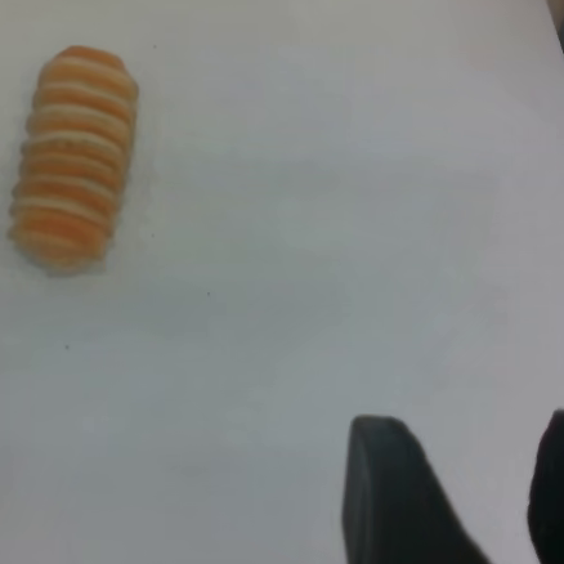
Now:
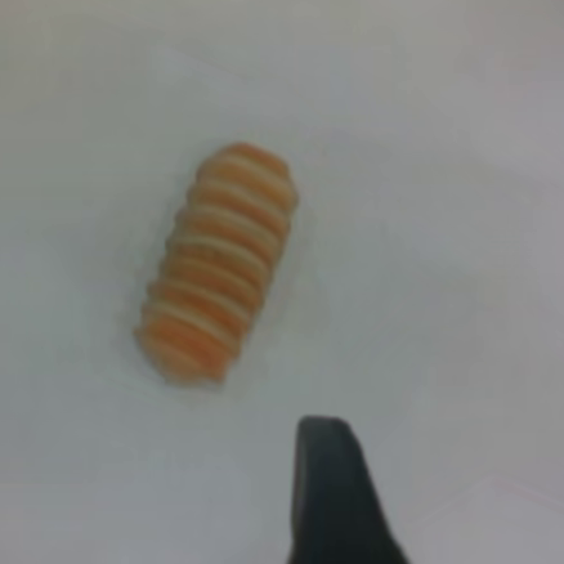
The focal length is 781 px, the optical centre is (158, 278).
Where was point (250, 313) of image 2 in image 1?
[114, 193]
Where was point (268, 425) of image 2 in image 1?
[154, 293]
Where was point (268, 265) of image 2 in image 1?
[122, 148]
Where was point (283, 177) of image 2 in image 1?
[119, 68]
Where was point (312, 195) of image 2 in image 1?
[152, 86]
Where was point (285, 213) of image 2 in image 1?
[128, 100]
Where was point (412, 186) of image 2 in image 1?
[241, 61]
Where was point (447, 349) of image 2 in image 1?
[299, 194]
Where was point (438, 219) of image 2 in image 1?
[269, 85]
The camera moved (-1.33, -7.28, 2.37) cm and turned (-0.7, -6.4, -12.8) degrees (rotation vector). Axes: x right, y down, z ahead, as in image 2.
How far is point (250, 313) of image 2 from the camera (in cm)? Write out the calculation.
In image 1: (114, 193)
Lens distortion: small
Without the rotation = (114, 193) rotated by (0.7, 6.4, 12.8) degrees = (222, 185)
Shift in y = 185 - 313 = -128 px
Pixels from centre = 185 - 278 = -93 px
Depth = (focal length × move down - pixels from centre × move ahead) / shift = (781 × (-7.28) - (-93) × 2.37) / (-128) = (-5685.68 - (-220.41)) / (-128) = -5465.27 / (-128) = 42.7 cm
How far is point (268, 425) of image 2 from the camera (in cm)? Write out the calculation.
In image 1: (154, 293)
Lens distortion: small
Without the rotation = (154, 293) rotated by (0.7, 6.4, 12.8) degrees = (239, 292)
Shift in y = 292 - 425 = -133 px
Pixels from centre = 292 - 278 = 14 px
Depth = (focal length × move down - pixels from centre × move ahead) / shift = (781 × (-7.28) - 14 × 2.37) / (-133) = (-5685.68 - 33.18) / (-133) = -5718.86 / (-133) = 43.0 cm
